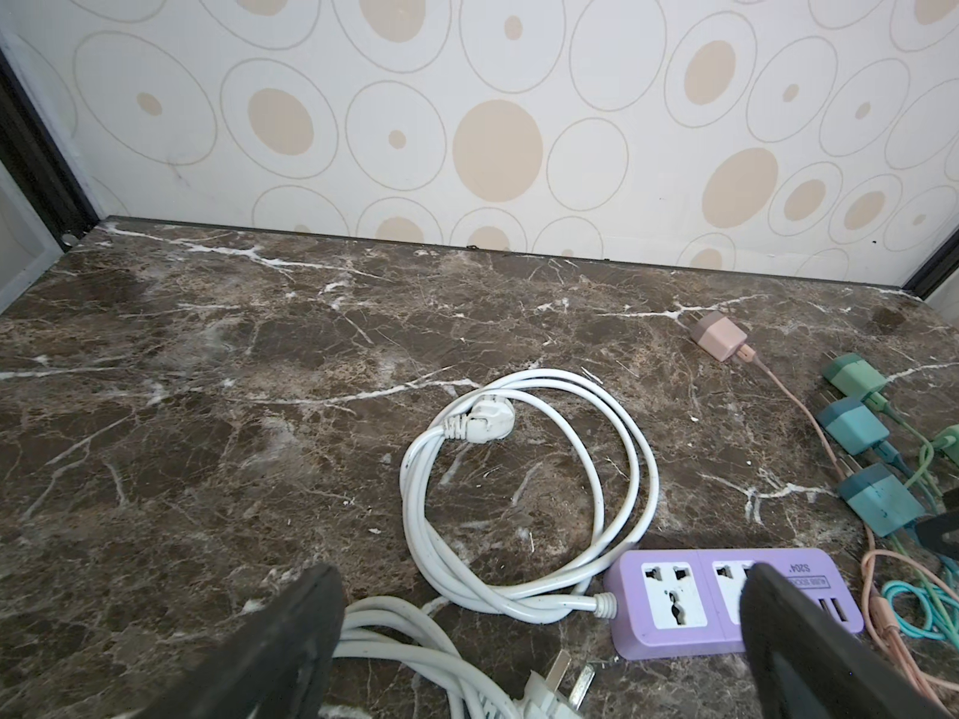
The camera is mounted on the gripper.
(1) Horizontally speaking, is the purple plastic power strip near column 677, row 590 right of the tool tip? Write 1 for yes and 0 for no.
Solution: 1
(2) What is the distance between the camera and the metal prong near column 585, row 677?
Solution: 0.222 m
(3) Exercise: find the lateral displacement from the fingertips to the metal prong near column 585, row 677.
Solution: right: 0.028 m
